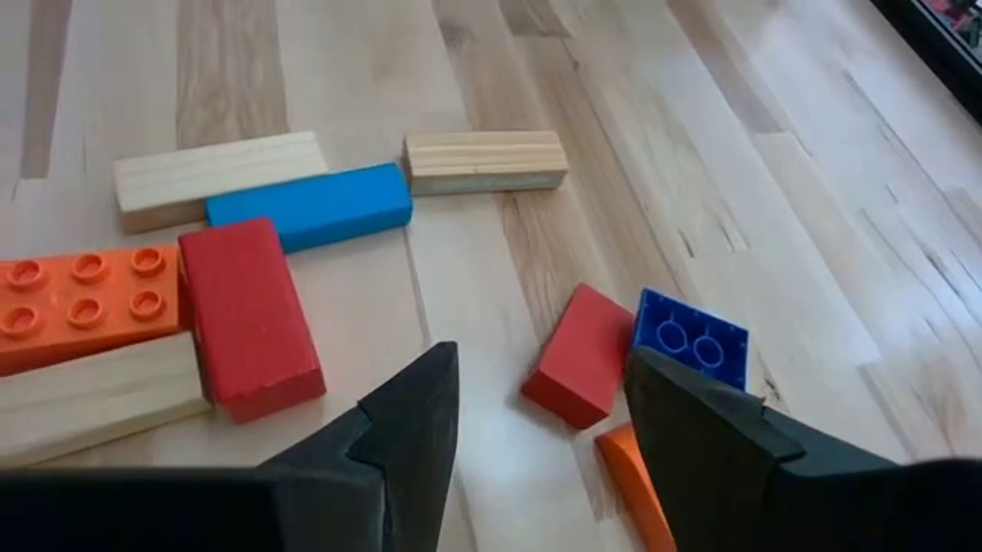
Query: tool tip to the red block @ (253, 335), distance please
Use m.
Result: About 0.096 m
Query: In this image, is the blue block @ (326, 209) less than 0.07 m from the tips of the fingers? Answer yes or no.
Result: No
